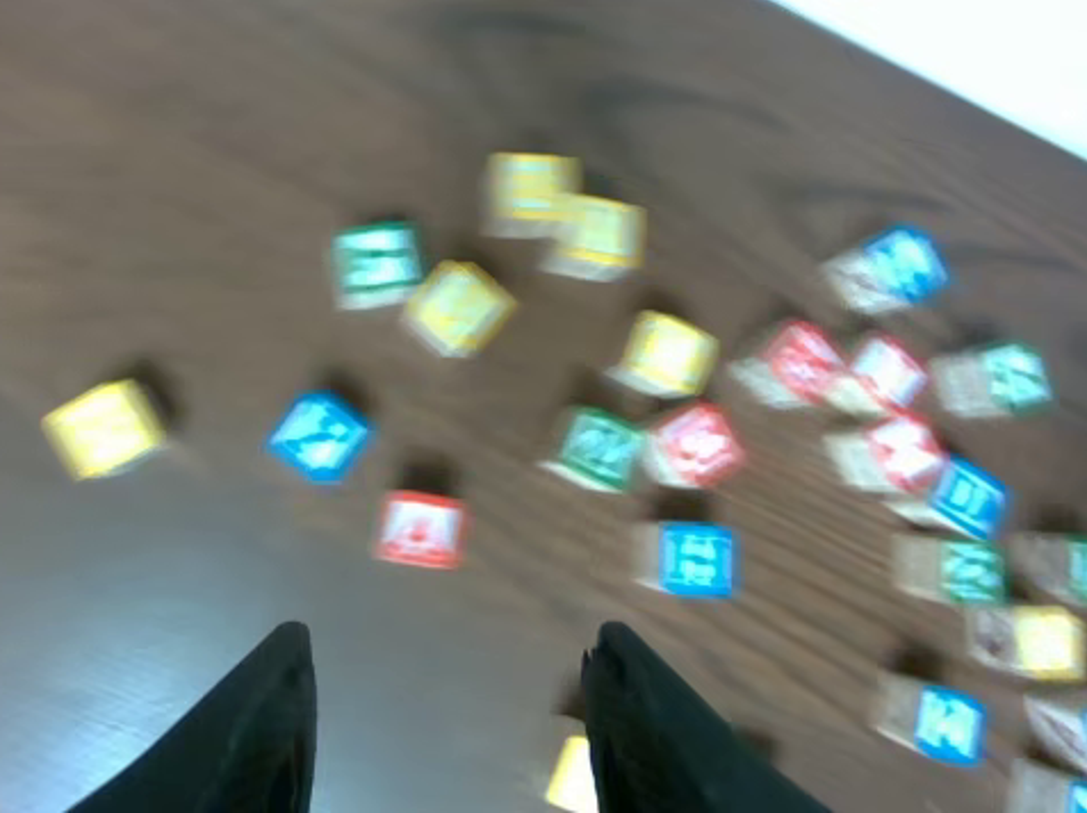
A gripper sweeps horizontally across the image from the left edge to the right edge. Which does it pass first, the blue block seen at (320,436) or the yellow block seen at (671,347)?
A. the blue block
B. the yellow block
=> A.
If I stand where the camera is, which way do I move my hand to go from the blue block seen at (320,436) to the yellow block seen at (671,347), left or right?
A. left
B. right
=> B.
